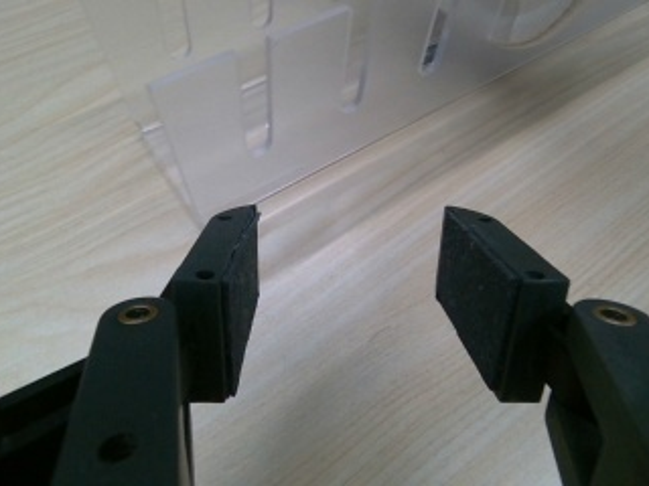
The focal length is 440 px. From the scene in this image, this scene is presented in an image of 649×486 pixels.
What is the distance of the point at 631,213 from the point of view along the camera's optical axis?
0.174 m

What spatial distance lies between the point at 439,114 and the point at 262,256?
0.350 feet

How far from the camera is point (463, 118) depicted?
0.202m

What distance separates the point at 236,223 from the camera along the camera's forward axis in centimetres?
9.9

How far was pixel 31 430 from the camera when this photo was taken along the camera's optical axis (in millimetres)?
63

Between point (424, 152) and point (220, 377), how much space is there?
140 millimetres

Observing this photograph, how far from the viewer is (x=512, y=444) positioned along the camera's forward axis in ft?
0.424

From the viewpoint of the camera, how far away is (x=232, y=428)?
13.0 cm

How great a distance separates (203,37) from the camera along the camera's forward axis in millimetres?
178

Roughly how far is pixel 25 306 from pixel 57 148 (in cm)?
7.5

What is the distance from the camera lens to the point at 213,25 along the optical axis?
6.96 inches

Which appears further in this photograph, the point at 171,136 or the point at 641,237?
the point at 641,237

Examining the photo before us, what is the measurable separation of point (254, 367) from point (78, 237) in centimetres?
8.6

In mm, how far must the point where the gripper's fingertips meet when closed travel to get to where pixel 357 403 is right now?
52

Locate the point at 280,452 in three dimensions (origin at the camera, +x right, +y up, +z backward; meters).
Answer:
(-0.013, -0.061, -0.127)

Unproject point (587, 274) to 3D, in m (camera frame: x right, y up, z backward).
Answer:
(0.095, -0.011, -0.159)

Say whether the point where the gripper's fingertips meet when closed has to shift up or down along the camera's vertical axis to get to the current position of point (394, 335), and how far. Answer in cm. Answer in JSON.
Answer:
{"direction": "down", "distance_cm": 2.9}

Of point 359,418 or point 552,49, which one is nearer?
point 359,418

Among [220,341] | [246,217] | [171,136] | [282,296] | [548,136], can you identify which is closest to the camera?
[220,341]

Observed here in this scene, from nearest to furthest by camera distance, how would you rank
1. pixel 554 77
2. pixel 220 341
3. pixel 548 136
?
pixel 220 341
pixel 548 136
pixel 554 77

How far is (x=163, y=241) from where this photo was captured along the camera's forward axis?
0.164 meters

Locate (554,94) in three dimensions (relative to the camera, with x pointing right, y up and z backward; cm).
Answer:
(11.0, 7.2, -21.1)

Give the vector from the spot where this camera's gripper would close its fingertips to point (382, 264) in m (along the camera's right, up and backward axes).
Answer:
(0.012, -0.006, -0.049)

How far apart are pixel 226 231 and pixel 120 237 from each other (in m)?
0.089

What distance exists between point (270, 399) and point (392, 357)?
0.041 meters

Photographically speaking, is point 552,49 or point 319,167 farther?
point 552,49

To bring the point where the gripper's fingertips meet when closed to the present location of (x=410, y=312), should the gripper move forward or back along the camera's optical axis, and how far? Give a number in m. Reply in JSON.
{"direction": "forward", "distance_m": 0.039}
